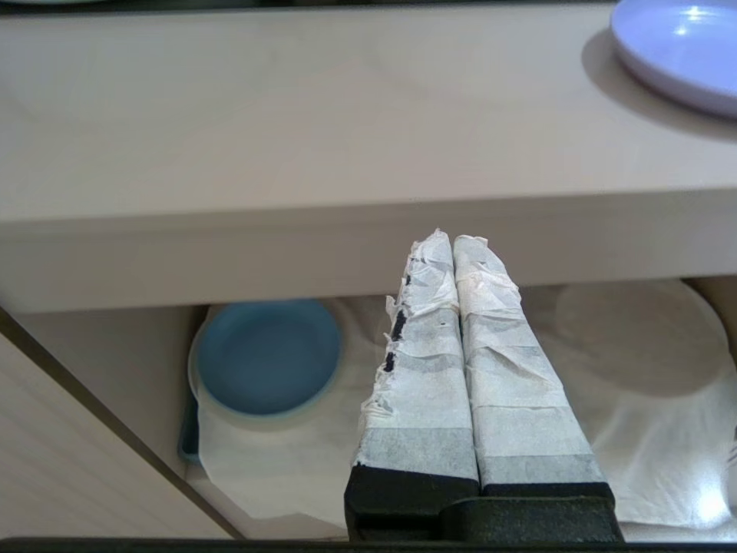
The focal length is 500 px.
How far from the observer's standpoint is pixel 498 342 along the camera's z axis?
0.096m

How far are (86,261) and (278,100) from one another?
0.170 metres

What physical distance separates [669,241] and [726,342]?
1.522 ft

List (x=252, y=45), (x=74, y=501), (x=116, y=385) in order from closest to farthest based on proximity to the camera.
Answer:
1. (x=252, y=45)
2. (x=116, y=385)
3. (x=74, y=501)

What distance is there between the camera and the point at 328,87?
14.94 inches

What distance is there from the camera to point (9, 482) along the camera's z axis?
2.026ft

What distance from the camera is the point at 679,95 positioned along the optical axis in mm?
333

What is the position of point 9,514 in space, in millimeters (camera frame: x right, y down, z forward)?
(-480, 320, 706)

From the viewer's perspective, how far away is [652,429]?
63.5 centimetres

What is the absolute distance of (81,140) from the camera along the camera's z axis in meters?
0.349

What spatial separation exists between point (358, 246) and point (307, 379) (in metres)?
0.402

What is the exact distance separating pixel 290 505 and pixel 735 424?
632 mm

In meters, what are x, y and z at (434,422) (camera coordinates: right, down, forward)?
(0.011, 0.024, 0.081)

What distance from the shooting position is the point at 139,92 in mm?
386

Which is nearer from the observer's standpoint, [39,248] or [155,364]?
[39,248]

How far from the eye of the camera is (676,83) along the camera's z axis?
32.7 centimetres

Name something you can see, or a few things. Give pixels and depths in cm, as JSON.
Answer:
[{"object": "blue plate", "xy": [268, 358], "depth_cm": 70.7}]

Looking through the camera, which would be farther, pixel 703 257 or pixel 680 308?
pixel 680 308
